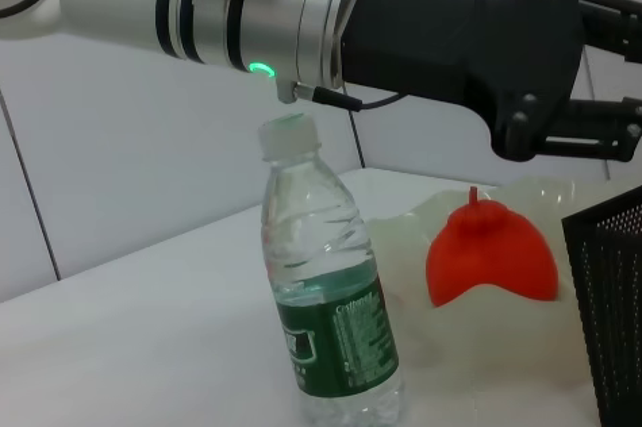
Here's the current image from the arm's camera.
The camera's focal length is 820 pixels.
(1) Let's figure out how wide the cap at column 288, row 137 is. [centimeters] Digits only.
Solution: 2.1
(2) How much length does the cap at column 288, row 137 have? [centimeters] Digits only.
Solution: 2.9
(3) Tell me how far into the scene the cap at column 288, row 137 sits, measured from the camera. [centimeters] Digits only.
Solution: 42.7
